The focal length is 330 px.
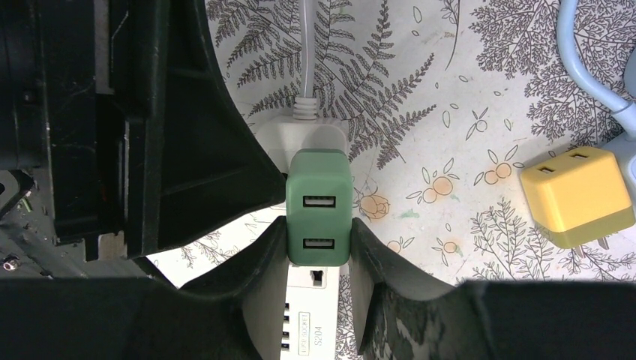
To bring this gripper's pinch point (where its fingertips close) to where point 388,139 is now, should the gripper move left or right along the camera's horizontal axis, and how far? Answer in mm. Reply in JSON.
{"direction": "right", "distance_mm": 42}

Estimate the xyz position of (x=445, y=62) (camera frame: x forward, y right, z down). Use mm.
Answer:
(180, 69, -68)

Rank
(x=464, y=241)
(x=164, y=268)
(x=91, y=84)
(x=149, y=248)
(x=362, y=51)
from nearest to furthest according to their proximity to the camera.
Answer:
(x=91, y=84)
(x=149, y=248)
(x=362, y=51)
(x=464, y=241)
(x=164, y=268)

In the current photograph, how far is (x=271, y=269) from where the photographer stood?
0.301 ft

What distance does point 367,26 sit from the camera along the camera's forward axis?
0.585ft

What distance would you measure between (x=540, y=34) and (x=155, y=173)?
20.0cm

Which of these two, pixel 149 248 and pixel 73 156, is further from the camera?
pixel 149 248

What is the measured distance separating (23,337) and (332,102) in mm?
176

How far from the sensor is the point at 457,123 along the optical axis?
190mm

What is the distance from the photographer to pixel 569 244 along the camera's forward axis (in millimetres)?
178

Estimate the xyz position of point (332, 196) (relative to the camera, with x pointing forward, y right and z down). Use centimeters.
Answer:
(12.2, 0.4, 0.5)

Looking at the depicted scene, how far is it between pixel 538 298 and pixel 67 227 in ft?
0.351

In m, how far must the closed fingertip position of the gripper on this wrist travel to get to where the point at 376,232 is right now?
0.076

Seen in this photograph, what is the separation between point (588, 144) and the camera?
0.187 m

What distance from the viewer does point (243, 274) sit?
0.081 meters

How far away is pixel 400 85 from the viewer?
0.610 ft

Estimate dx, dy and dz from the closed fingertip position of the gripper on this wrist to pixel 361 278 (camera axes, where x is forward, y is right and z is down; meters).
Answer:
(-0.052, 0.013, 0.010)

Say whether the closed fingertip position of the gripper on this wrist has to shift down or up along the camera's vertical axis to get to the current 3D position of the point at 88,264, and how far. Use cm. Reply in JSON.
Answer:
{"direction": "down", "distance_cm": 4.1}

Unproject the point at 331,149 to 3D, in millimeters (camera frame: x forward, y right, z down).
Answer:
(151, 5, -16)

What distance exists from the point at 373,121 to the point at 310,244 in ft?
0.315

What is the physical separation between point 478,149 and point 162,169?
17.1cm

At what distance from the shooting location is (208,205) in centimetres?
13.2

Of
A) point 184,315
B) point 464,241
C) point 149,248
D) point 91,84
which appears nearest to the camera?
point 184,315

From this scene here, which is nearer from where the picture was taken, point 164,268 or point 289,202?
point 289,202

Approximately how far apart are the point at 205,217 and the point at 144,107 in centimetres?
5.4

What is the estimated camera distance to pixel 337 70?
0.186 m

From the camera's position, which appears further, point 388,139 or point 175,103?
point 388,139
